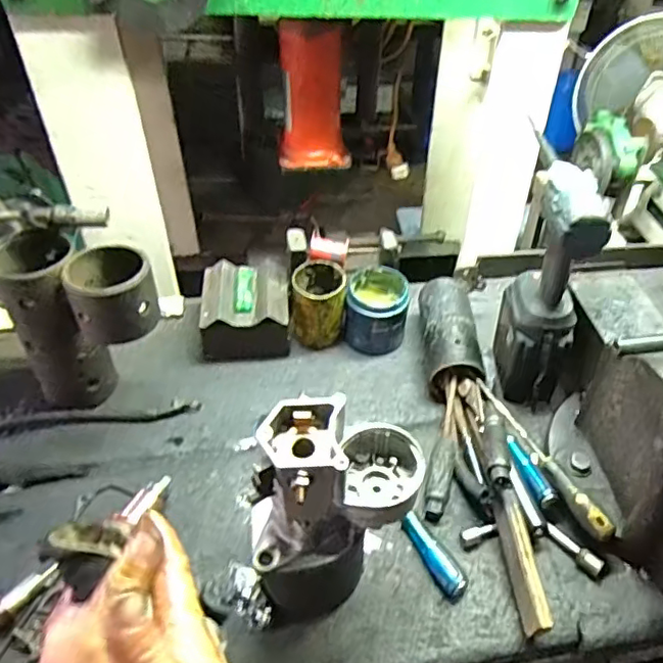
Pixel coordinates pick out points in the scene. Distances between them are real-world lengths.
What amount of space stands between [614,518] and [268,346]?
506 millimetres

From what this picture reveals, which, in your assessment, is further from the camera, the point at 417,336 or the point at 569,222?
the point at 417,336

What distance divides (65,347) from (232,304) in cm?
21.2

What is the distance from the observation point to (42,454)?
0.800m

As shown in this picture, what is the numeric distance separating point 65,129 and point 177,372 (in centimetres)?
38.8

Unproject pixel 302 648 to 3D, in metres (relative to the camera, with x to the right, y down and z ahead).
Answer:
(-0.026, 0.323, 0.631)

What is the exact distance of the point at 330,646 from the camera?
24.74 inches

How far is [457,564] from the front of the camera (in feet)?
2.180

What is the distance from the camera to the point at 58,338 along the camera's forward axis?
29.77 inches

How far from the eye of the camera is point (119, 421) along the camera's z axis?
822 mm

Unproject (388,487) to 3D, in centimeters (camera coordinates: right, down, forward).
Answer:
(5.6, 14.8, 56.9)

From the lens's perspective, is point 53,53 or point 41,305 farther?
point 53,53

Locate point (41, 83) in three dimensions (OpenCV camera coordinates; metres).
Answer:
(-0.390, -0.340, 0.851)

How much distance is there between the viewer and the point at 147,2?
0.768 m

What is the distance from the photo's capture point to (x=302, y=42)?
3.098ft

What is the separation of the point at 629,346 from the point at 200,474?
53.4 cm

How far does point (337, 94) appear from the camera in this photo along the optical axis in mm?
1024

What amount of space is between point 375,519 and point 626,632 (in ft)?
1.078

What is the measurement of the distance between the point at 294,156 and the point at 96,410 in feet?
1.759

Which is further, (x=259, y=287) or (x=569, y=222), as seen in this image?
(x=259, y=287)

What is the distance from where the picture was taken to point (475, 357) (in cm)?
81.5

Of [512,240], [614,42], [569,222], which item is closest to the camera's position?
[569,222]

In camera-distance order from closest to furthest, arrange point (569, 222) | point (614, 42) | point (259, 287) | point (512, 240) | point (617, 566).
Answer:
point (569, 222), point (617, 566), point (259, 287), point (512, 240), point (614, 42)
